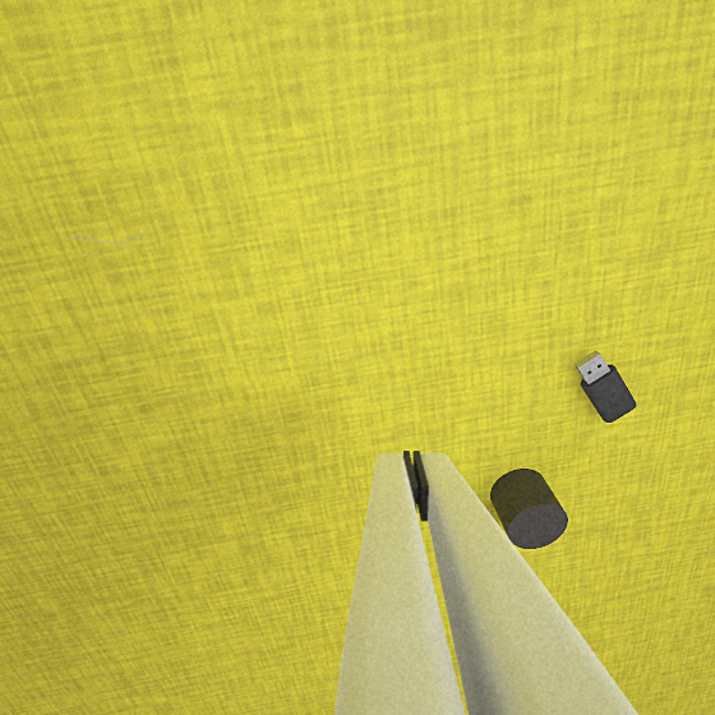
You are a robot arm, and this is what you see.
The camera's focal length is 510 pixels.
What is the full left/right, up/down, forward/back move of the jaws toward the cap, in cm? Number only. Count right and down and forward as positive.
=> (7.2, 8.4, 10.7)
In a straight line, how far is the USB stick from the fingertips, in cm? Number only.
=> 16.2
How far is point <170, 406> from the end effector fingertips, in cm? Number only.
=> 14.9
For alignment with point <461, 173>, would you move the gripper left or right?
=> right
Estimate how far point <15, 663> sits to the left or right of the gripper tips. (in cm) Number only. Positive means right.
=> -21.6
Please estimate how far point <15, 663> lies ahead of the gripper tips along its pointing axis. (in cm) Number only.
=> 12.9
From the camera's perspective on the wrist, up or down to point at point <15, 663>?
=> down
